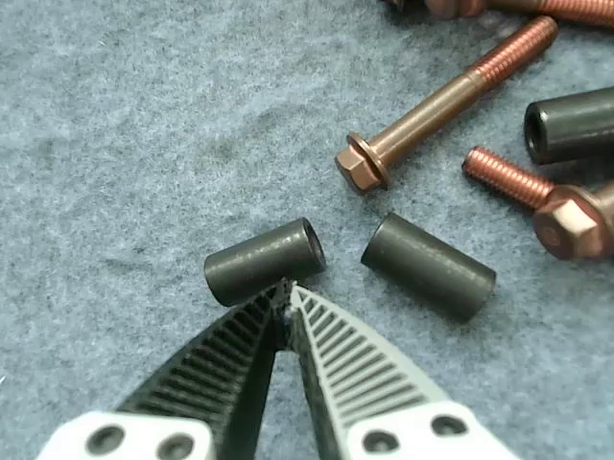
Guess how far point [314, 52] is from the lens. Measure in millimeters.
~147 mm
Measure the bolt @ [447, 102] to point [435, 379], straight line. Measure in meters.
~0.083 m
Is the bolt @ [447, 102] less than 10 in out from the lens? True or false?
true
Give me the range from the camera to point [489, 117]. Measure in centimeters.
~13.3 cm
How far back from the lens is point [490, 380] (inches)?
~5.0 in
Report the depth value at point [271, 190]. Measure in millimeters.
~146 mm
